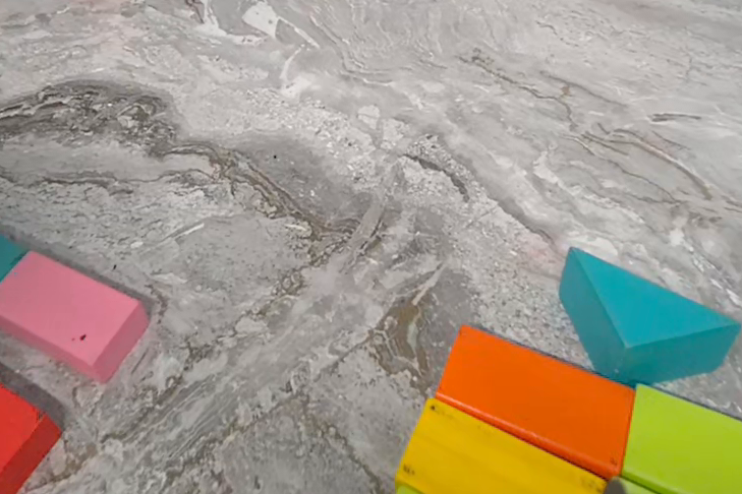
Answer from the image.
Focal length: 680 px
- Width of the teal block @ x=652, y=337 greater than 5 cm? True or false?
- False.
